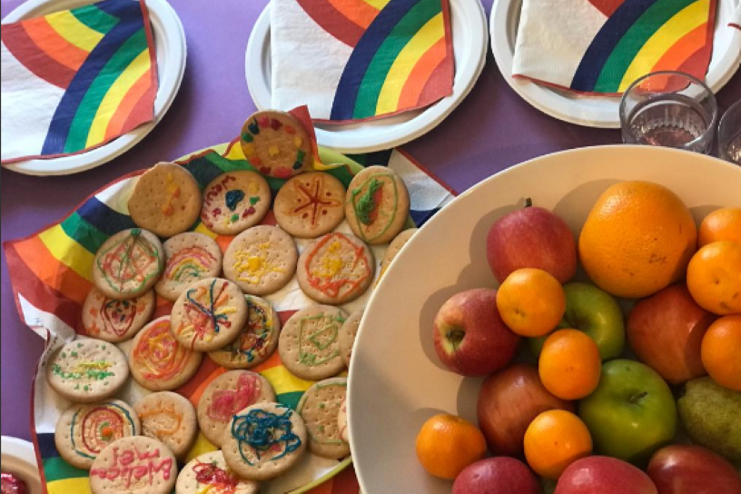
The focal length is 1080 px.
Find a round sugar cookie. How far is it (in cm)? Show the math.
Location: (93, 429)
Edge pixels: (56, 449), (133, 410)
Span in the image = sqrt((133 - 56)^2 + (449 - 410)^2) = 86 px
Physical span: about 7.7 cm
Distance = focal length * physical span / span in the image = 1080 * 7.7 / 86 = 96.7 cm
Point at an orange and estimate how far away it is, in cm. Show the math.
Location: (637, 239)
Edge pixels: (595, 282), (678, 197)
Span in the image = sqrt((678 - 595)^2 + (282 - 197)^2) = 119 px
Physical span: about 8.1 cm
Distance = focal length * physical span / span in the image = 1080 * 8.1 / 119 = 73.5 cm
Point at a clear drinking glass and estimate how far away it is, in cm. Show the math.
Location: (669, 112)
Edge pixels: (620, 104), (716, 119)
Span in the image = sqrt((716 - 620)^2 + (119 - 104)^2) = 97 px
Physical span: about 8.7 cm
Distance = focal length * physical span / span in the image = 1080 * 8.7 / 97 = 96.9 cm
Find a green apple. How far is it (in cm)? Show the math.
Location: (629, 411)
Edge pixels: (624, 360), (636, 463)
Span in the image = sqrt((636 - 624)^2 + (463 - 360)^2) = 104 px
Physical span: about 6.8 cm
Distance = focal length * physical span / span in the image = 1080 * 6.8 / 104 = 70.6 cm
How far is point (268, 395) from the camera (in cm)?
96.1
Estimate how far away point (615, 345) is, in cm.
74.3
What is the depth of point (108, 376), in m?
0.990
